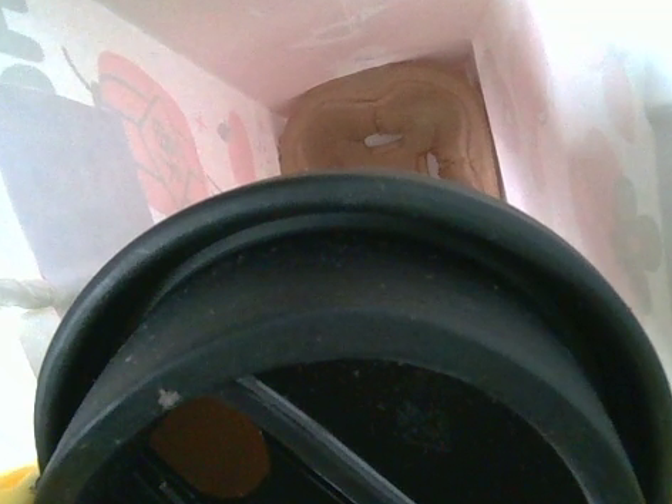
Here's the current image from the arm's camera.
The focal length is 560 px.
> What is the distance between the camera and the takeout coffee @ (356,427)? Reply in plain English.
The camera is 63 millimetres from the takeout coffee @ (356,427).
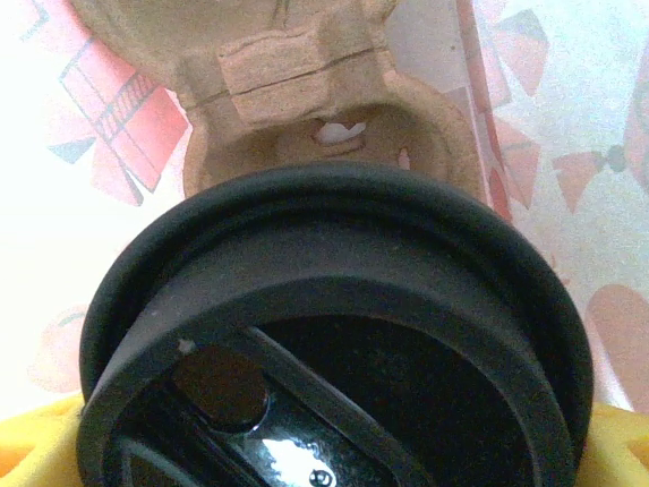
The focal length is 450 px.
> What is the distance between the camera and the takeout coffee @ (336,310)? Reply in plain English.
The camera is 55 millimetres from the takeout coffee @ (336,310).
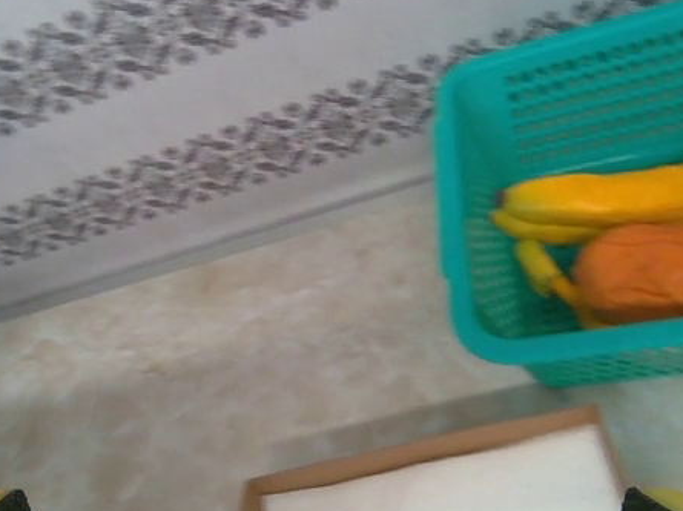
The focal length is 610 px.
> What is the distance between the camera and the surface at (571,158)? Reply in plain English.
The camera is 493 millimetres from the surface at (571,158).
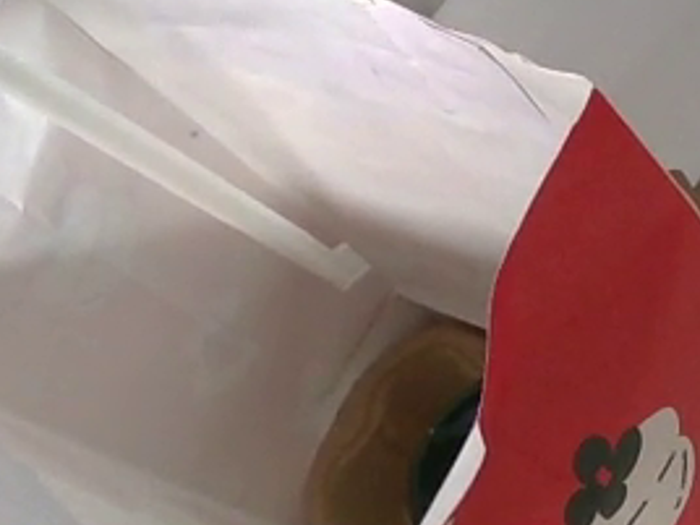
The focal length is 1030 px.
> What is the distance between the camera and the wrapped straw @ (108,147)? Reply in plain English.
The camera is 307 millimetres from the wrapped straw @ (108,147).
